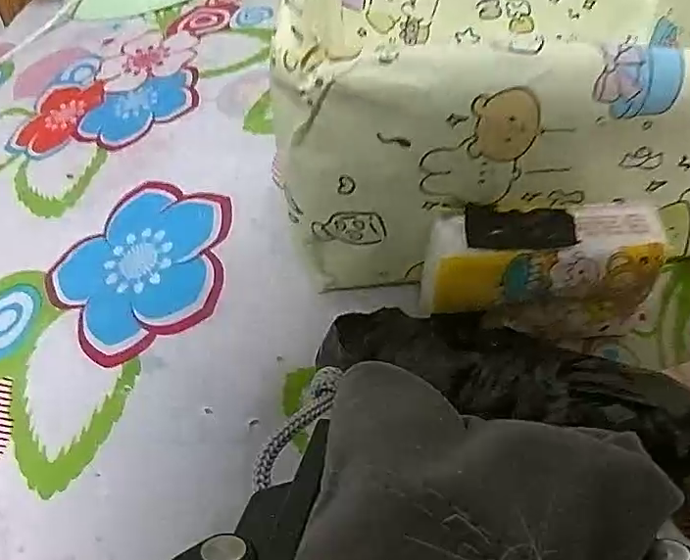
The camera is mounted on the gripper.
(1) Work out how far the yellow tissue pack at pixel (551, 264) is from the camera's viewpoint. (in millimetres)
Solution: That's 167 mm.
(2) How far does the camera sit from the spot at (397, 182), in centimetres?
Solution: It's about 17.1 cm away.
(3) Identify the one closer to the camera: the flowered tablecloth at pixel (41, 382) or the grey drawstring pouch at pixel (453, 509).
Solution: It looks like the grey drawstring pouch is nearer.
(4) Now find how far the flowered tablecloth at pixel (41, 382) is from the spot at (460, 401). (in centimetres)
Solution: My estimate is 16.0 cm.
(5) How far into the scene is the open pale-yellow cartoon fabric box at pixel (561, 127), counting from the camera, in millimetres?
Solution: The depth is 155 mm.
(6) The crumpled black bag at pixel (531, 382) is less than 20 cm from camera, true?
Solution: Yes.
